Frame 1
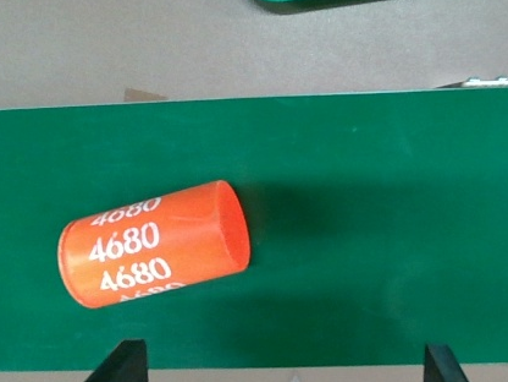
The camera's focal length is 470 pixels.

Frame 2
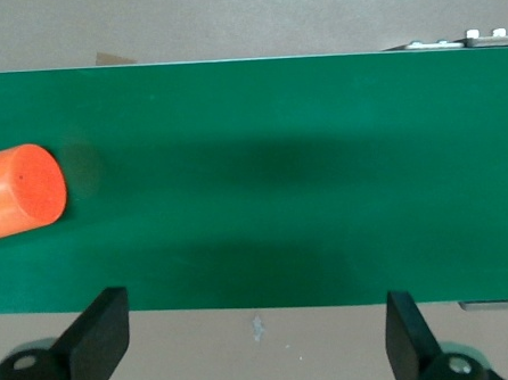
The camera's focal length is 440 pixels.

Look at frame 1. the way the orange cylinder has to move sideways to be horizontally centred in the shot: right.
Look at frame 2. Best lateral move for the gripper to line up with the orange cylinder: left.
